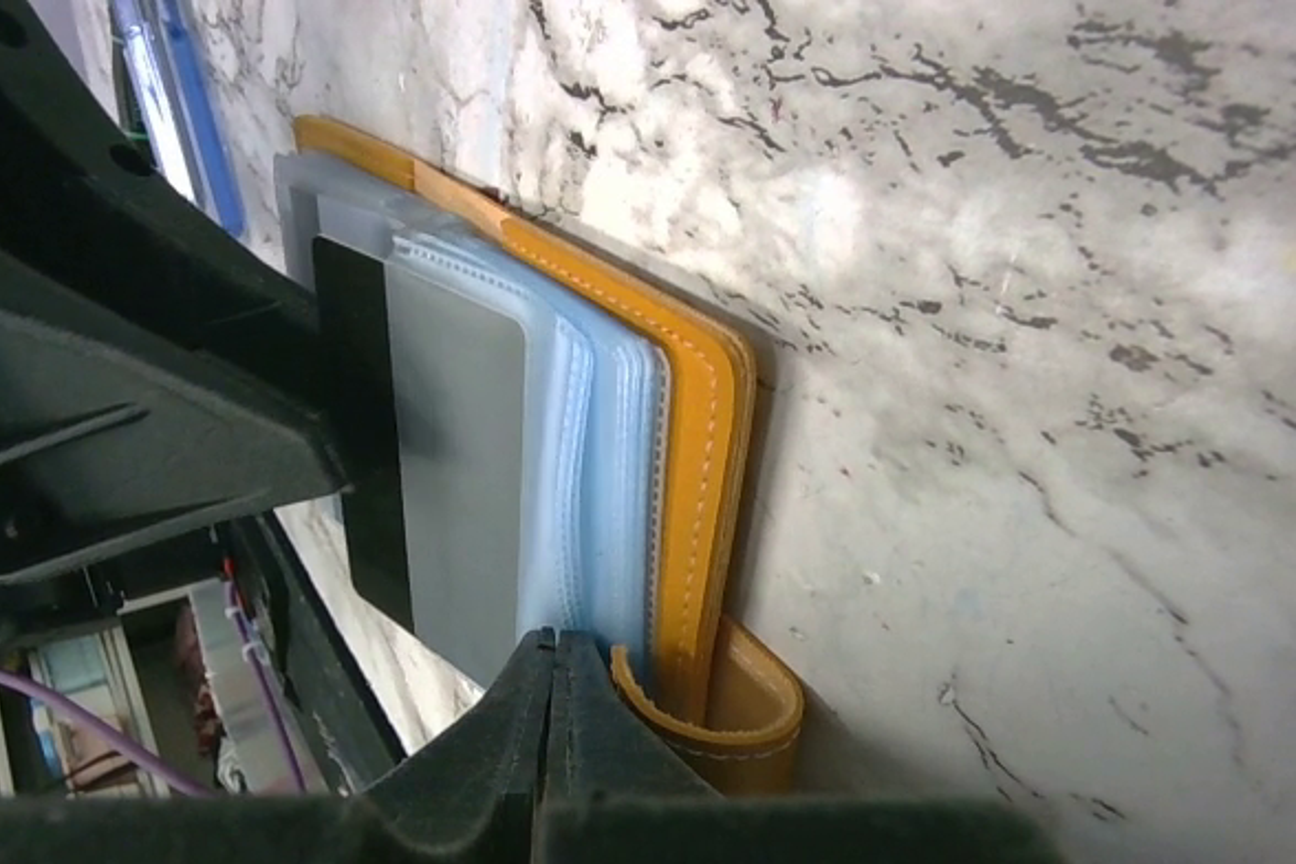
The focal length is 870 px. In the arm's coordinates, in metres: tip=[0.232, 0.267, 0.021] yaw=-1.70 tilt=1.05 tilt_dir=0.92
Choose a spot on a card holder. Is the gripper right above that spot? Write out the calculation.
Card holder: pixel (726, 706)
Where the gripper would land: (619, 628)
Offset right in the picture ≈ 0.033 m
Offset up in the picture ≈ 0.004 m
Picture right, in the arm's axes = (cos(yaw), sin(yaw)) = (cos(-1.70), sin(-1.70)) = (-0.129, -0.992)
Picture up, in the arm's axes = (-sin(yaw), cos(yaw)) = (0.992, -0.129)
Move = offset right · picture right + offset up · picture up = 0.033 · (-0.129, -0.992) + 0.004 · (0.992, -0.129) = (0.000, -0.033) m
Goal = tip + move = (0.232, 0.267) + (0.000, -0.033) = (0.232, 0.234) m
Length of the move = √(0.000² + (-0.033)²) = 0.033 m
Lined up (within 0.02 m)? 0.033 ≥ 0.02, so no
